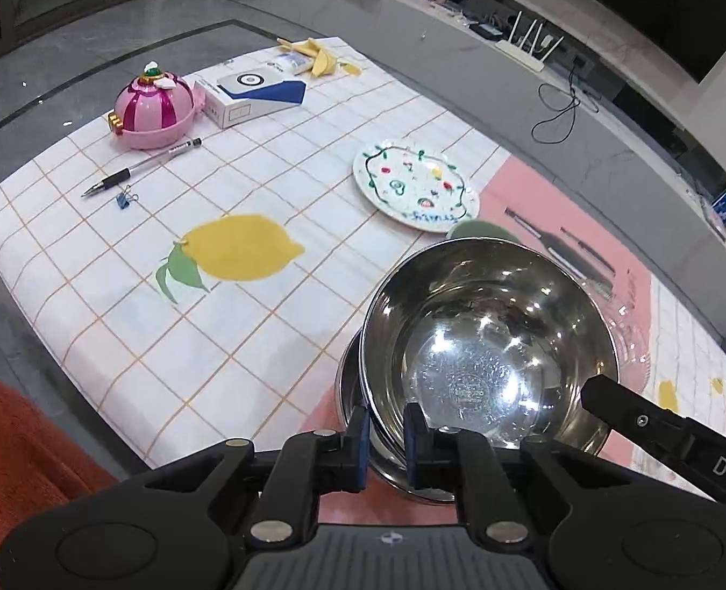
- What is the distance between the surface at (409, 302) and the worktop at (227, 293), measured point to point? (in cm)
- Approx. 16.5 centimetres
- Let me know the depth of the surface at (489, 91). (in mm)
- Approx. 1291 millimetres
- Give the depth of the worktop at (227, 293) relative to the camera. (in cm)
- Approx. 29.2 centimetres
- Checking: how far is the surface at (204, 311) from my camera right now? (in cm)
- Approx. 27.9 centimetres
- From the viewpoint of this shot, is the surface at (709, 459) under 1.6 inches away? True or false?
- False
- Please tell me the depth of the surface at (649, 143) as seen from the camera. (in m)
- Approx. 1.225 metres
